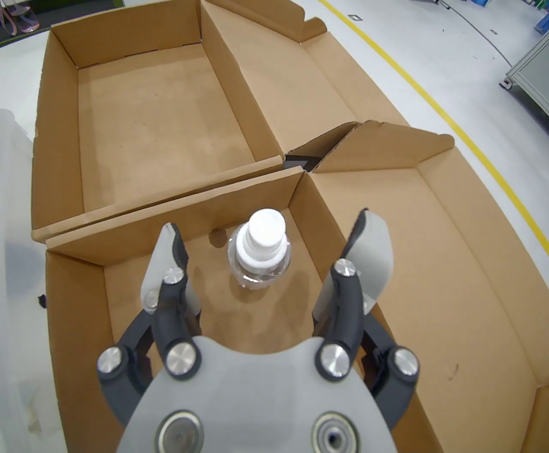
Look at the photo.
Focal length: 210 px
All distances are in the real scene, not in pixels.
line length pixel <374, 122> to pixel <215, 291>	20.9 centimeters
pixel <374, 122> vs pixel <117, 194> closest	Pixel <374, 122>
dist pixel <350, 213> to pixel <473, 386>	17.6 centimeters
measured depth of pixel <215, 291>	20.3 centimeters
